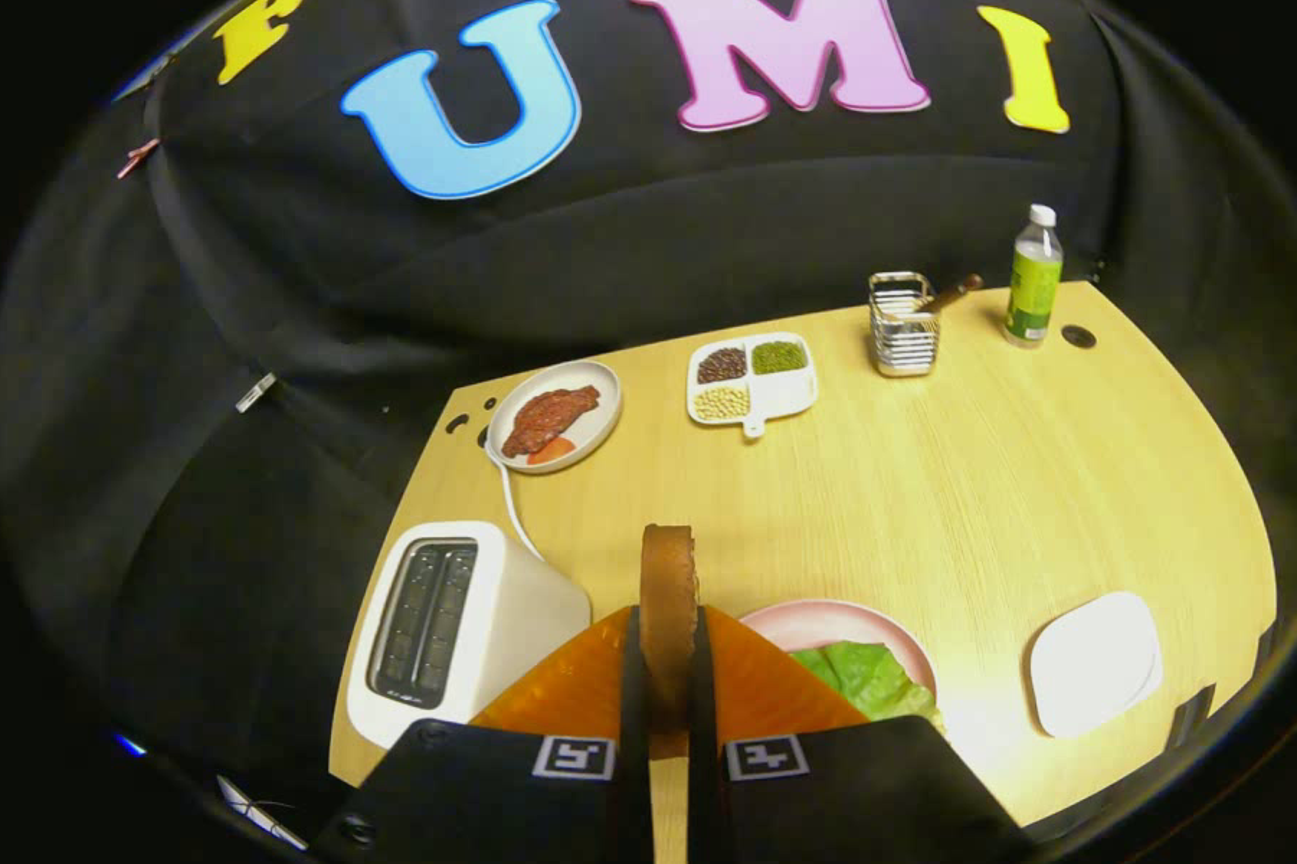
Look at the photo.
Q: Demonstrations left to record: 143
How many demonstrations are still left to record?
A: There are 143 demonstrations left to record.
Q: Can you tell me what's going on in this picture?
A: A gripper with orange and black fingers holds a brown slice of bread above a wooden table with a toaster, plates of food, a divided dish of beans, a wire basket and a green-labelled bottle, against a black cloth backdrop with colourful letters.
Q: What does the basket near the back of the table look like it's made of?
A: Metal wire
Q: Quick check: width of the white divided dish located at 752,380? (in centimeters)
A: Around 16.3 centimeters across.
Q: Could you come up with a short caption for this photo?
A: A gripper holds a slice of bread over a table set with food.
